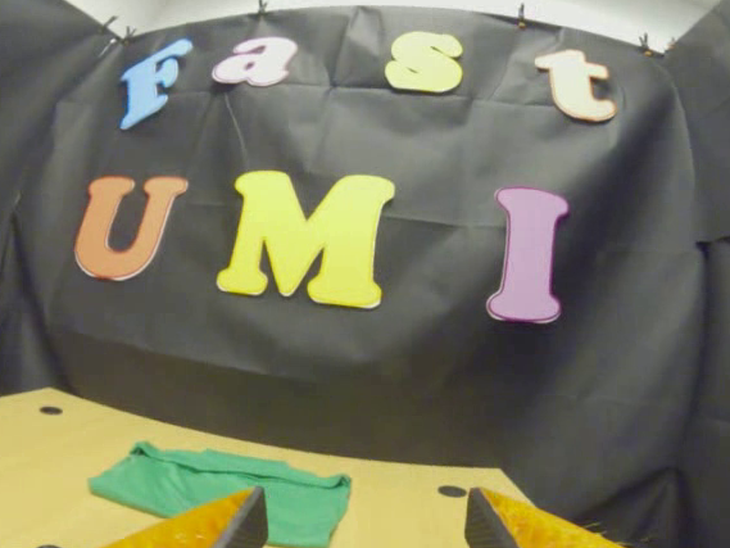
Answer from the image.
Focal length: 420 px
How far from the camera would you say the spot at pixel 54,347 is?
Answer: 80.0 cm
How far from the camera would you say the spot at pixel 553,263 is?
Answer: 76.9 cm
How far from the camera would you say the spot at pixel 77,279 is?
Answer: 83.2 cm
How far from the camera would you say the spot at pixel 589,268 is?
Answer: 77.4 cm
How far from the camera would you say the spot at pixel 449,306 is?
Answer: 77.6 cm
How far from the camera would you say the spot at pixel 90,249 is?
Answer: 85.1 cm
